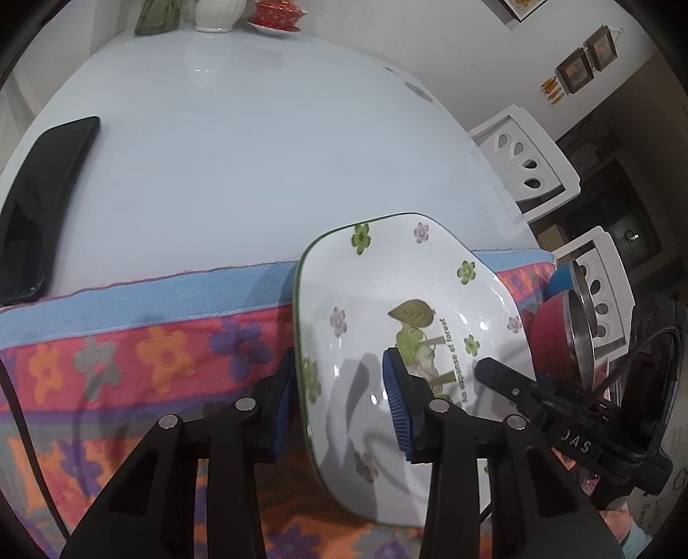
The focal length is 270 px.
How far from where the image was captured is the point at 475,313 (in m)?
0.19

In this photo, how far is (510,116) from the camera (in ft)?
1.94

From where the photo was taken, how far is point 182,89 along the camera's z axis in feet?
0.58

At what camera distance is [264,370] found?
0.11 meters

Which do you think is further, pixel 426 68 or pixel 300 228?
pixel 426 68

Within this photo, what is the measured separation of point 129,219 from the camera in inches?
4.57

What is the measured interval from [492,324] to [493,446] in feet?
0.48

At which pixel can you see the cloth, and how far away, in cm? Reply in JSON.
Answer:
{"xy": [129, 357], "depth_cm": 8.7}

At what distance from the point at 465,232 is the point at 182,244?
26.6cm

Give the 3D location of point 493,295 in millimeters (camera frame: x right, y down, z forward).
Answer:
(122, 7, 187)

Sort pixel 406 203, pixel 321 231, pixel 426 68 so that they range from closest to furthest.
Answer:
1. pixel 321 231
2. pixel 406 203
3. pixel 426 68

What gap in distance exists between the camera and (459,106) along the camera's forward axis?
2.414 ft

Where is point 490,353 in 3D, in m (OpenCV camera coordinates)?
(0.115, 0.051, 0.175)

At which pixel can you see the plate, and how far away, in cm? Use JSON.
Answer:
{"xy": [400, 327], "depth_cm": 15.9}

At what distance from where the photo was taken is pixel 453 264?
185 mm

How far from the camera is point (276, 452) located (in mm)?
65

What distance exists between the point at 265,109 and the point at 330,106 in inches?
3.61

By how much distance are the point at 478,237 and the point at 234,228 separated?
0.26m

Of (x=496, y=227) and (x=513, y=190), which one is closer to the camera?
(x=496, y=227)
